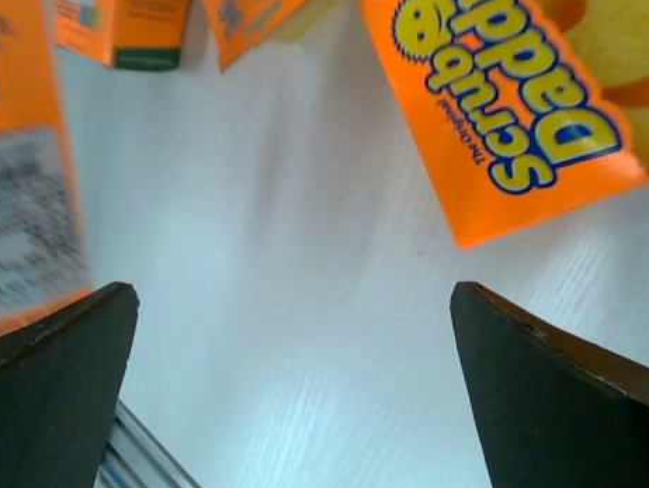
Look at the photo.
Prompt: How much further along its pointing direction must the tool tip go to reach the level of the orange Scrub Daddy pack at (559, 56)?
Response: 6.5 cm.

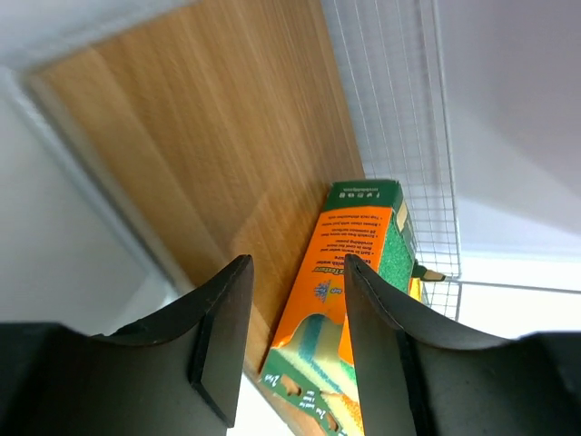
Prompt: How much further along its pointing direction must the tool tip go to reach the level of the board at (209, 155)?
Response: 2.5 cm.

